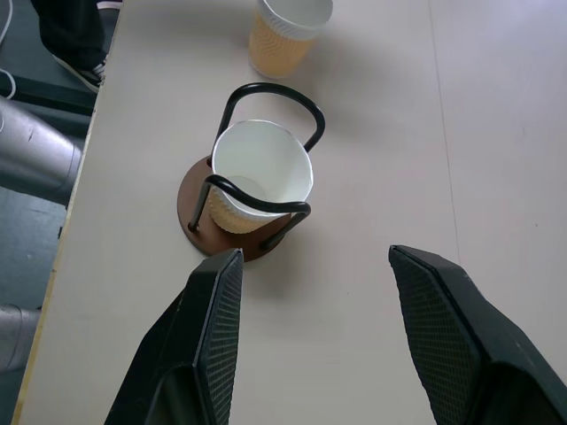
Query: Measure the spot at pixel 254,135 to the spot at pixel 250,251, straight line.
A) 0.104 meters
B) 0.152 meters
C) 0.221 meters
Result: A) 0.104 meters
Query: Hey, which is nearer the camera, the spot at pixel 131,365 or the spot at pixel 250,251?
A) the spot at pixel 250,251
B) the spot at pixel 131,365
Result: B) the spot at pixel 131,365
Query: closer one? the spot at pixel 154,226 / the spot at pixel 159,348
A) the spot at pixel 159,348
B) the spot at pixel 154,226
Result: A) the spot at pixel 159,348
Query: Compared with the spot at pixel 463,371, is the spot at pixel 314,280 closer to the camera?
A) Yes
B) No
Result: B) No
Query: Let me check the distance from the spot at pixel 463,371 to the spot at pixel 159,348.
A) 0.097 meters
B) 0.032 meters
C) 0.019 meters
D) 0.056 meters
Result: D) 0.056 meters
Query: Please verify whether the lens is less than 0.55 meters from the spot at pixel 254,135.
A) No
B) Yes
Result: B) Yes
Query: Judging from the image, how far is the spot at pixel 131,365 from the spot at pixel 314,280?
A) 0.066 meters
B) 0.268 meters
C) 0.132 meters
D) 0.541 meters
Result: B) 0.268 meters
